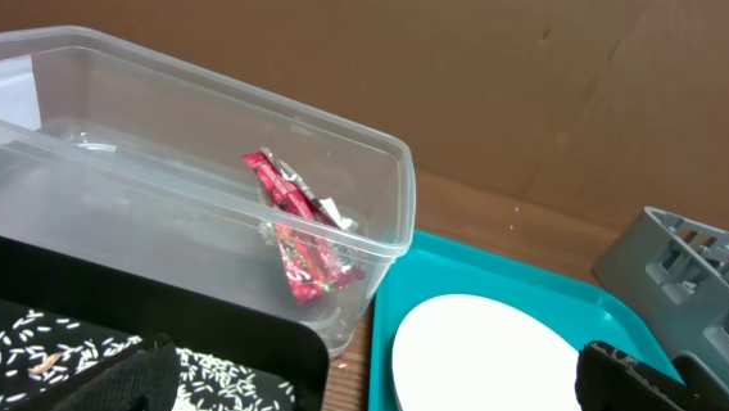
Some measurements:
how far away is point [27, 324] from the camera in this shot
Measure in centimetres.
24.3 cm
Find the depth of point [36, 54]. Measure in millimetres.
332 mm
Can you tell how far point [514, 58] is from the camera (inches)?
21.6 in
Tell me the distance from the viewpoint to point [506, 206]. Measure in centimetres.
61.7 cm
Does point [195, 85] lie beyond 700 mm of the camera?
nope
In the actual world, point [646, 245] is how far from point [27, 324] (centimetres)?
57.1 cm
